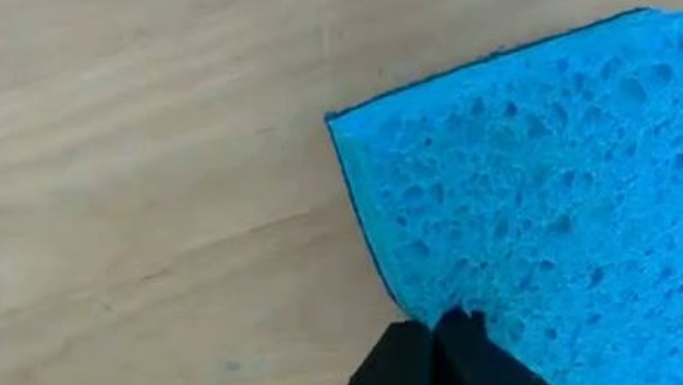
Checking the spot at (536,200) against the spot at (102,100), the one with less depth is the spot at (536,200).
Seen from the camera, the spot at (527,91) lies at a depth of nine centimetres.
The distance between the camera and the spot at (620,349) comes out to eleven centimetres.
